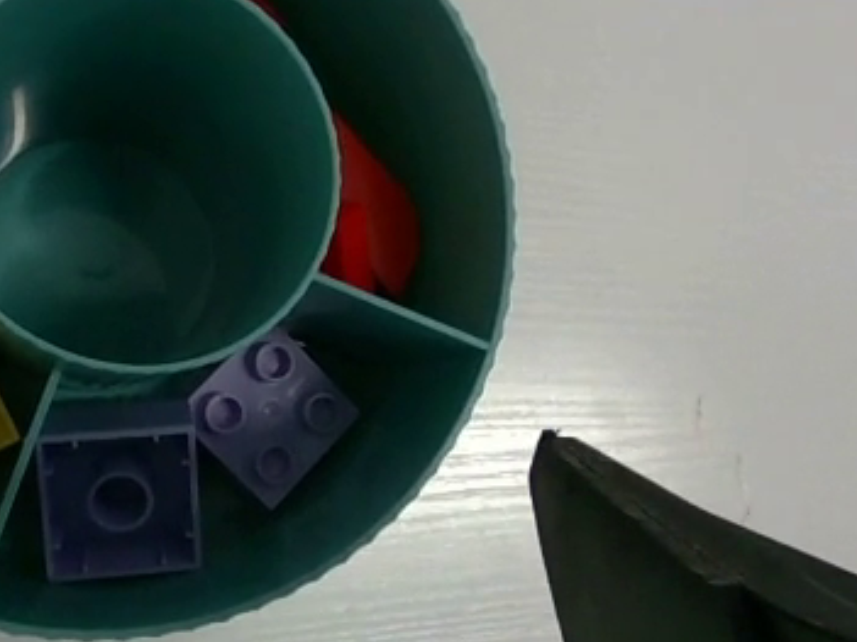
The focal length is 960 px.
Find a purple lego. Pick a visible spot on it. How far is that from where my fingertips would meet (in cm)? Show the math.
Where the fingertips would meet: pixel (254, 459), depth ≈ 14.9 cm
Purple lego: pixel (269, 413), depth ≈ 21.7 cm
Ahead = object depth - fingertip depth = 21.7 - 14.9 = 6.8 cm
Right of the fingertips ≈ 0.0 cm
Down from the fingertips ≈ -0.2 cm
Distance = √(ahead² + right² + down²) = √(6.8² + 0.0² + (-0.2)²) = 6.8 cm
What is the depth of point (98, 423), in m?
0.192
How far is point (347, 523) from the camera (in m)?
0.181
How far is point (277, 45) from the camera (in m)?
0.150
